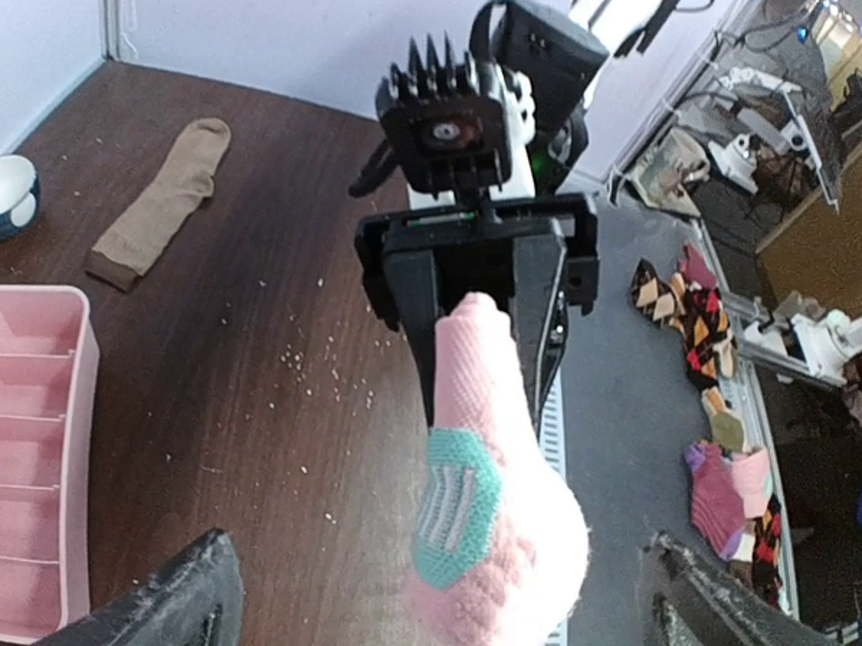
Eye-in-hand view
The pink tray at pixel (30, 512) closer than 82cm to the fingertips? yes
